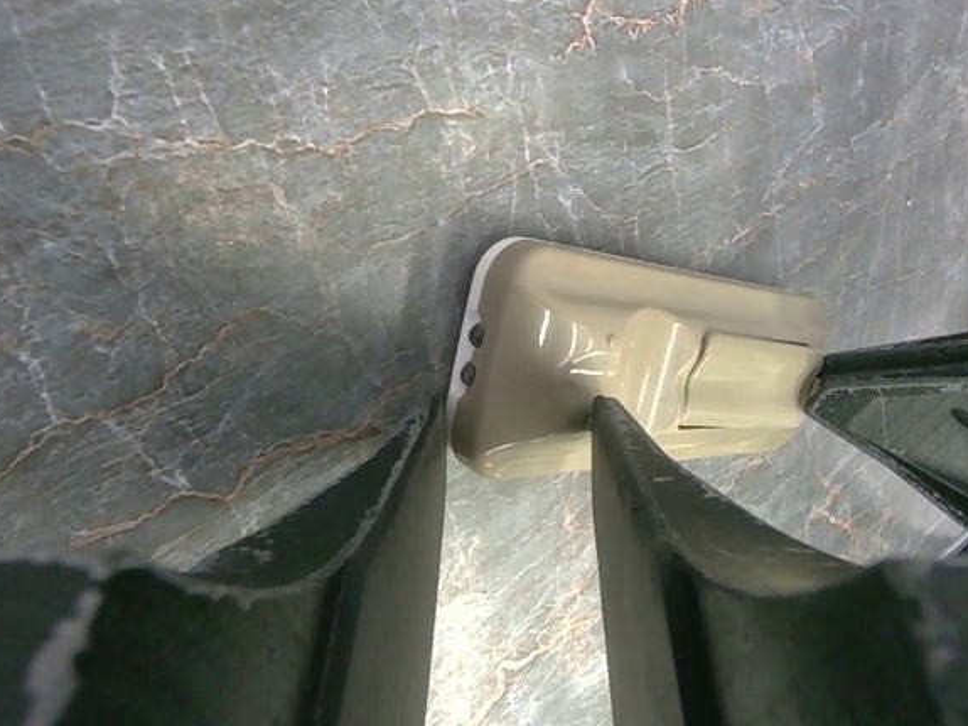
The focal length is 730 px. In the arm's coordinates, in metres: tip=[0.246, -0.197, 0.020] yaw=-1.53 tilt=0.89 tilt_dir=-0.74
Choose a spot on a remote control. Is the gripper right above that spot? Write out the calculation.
Remote control: at (559, 336)
Where the gripper would land: (518, 414)
Gap right in the picture ≈ 0.006 m
Gap up in the picture ≈ 0.017 m
Picture right, in the arm's axes = (cos(yaw), sin(yaw)) = (cos(-1.53), sin(-1.53)) = (0.041, -0.999)
Picture up, in the arm's axes = (-sin(yaw), cos(yaw)) = (0.999, 0.041)
Move = gap right × picture right + gap up × picture up = 0.006 × (0.041, -0.999) + 0.017 × (0.999, 0.041) = (0.017, -0.005) m
New position = tip + move = (0.246, -0.197) + (0.017, -0.005) = (0.263, -0.202) m
Length of the move = √(0.017² + (-0.005)²) = 0.018 m
Lined up (within 0.02 m)? 0.018 < 0.02, so yes
